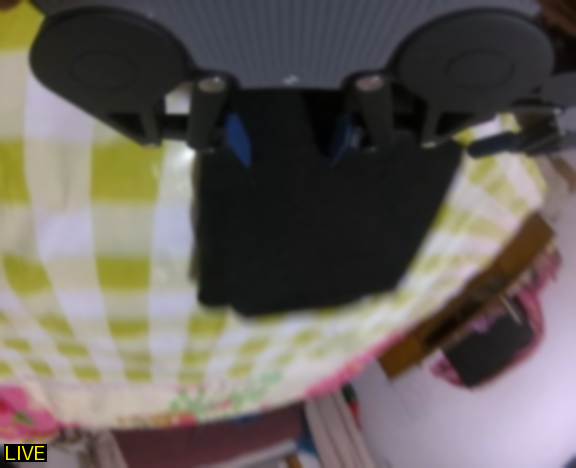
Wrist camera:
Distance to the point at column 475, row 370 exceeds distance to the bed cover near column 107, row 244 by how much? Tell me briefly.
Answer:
About 108.8 cm further away.
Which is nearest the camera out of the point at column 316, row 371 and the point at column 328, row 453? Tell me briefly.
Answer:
The point at column 316, row 371, it seems.
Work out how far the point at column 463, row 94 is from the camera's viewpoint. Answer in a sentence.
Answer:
Its depth is about 5.2 cm.
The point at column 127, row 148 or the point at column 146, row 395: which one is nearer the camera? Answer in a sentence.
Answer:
That would be the point at column 127, row 148.
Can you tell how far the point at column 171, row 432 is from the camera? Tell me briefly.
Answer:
Roughly 139.6 cm from the viewpoint.
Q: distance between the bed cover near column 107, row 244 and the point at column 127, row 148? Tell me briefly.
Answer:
Around 9.1 cm, point to point.
